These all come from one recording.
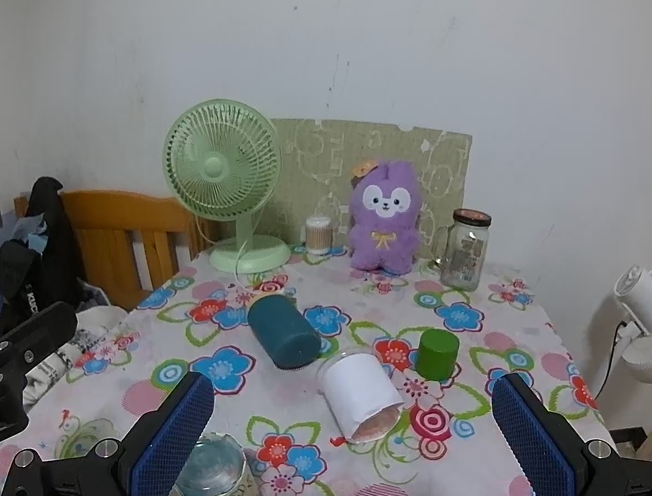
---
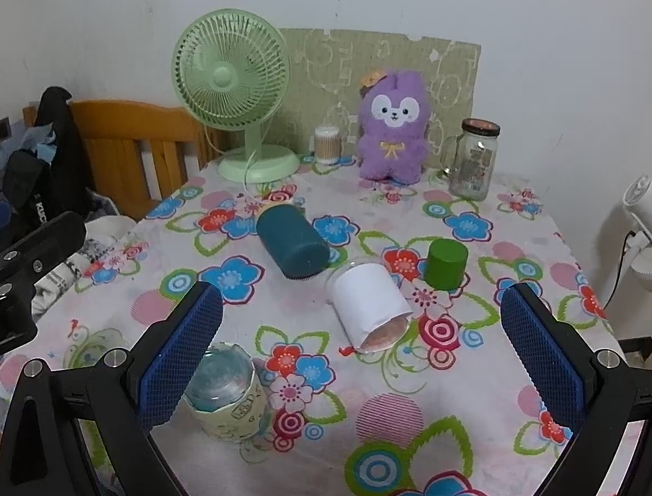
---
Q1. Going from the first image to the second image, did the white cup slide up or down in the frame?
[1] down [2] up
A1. [2] up

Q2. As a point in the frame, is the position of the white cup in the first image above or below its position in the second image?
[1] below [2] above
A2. [1] below

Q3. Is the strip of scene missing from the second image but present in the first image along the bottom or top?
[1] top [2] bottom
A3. [1] top

